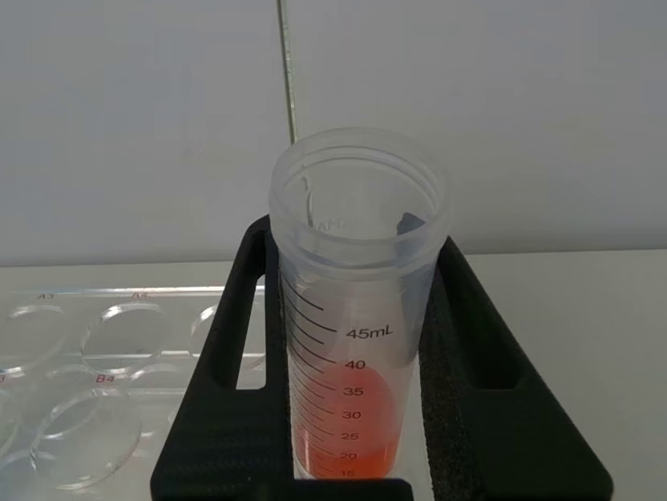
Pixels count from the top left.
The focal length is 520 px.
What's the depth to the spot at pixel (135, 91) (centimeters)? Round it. approximately 25 cm
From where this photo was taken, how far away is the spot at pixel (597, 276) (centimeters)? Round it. approximately 31 cm
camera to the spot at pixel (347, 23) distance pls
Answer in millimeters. approximately 236 mm
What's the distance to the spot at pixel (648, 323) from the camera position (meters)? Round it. approximately 0.28 m
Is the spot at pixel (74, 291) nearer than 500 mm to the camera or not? yes
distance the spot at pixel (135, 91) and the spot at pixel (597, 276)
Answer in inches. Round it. approximately 11 in
